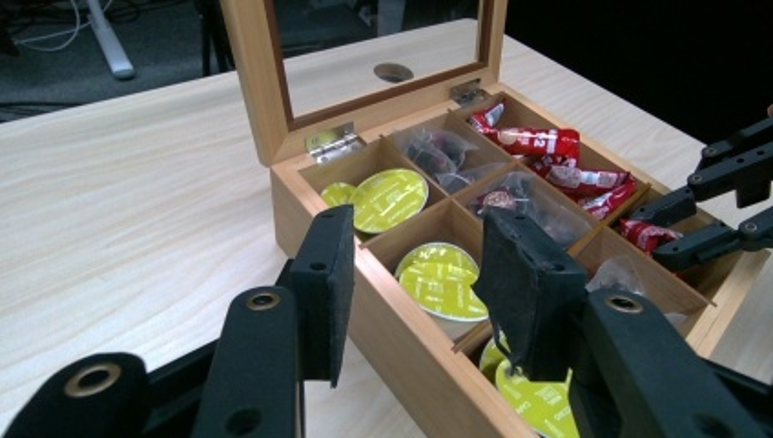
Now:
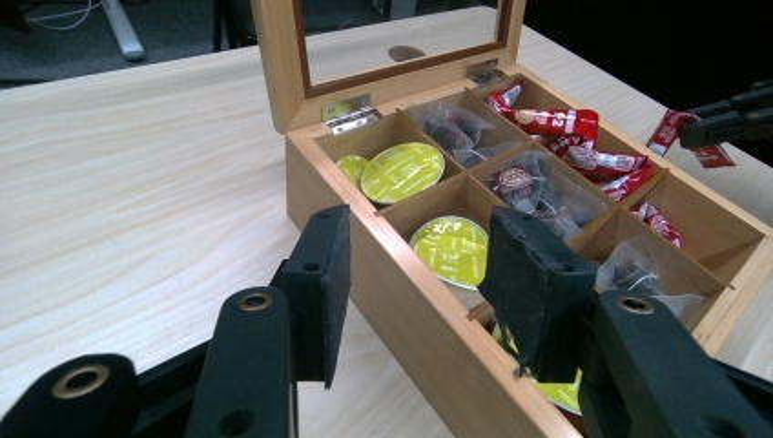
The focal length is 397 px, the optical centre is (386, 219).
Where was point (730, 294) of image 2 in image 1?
[712, 312]
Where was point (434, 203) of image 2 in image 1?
[419, 231]
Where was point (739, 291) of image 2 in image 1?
[720, 307]
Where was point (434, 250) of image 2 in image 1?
[420, 280]
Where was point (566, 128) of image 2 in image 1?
[547, 148]
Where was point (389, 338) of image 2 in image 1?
[379, 366]
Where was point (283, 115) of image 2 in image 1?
[267, 149]
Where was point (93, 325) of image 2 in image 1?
hidden
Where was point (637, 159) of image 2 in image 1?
[619, 175]
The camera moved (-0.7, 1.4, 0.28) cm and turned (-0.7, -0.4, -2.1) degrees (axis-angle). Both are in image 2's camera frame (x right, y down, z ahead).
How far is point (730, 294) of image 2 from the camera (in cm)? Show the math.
In image 1: (712, 312)
Lens distortion: small
Without the rotation = (712, 312) rotated by (0.7, 0.4, 2.1) degrees = (712, 319)
Disparity in y = 319 − 294 = 25 px
Pixels from centre = 319 − 219 = 100 px
Depth = (focal length × move down − pixels from centre × move ahead) / disparity = (397 × 1.4 − 100 × 0.28) / 25 = (555.8 − 28) / 25 = 527.8 / 25 = 21.1 cm
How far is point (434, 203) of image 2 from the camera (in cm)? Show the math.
In image 1: (419, 231)
Lens distortion: small
Without the rotation = (419, 231) rotated by (0.7, 0.4, 2.1) degrees = (421, 227)
Disparity in y = 227 − 203 = 24 px
Pixels from centre = 227 − 219 = 8 px
Depth = (focal length × move down − pixels from centre × move ahead) / disparity = (397 × 1.4 − 8 × 0.28) / 24 = (555.8 − 2.24) / 24 = 553.56 / 24 = 23.1 cm
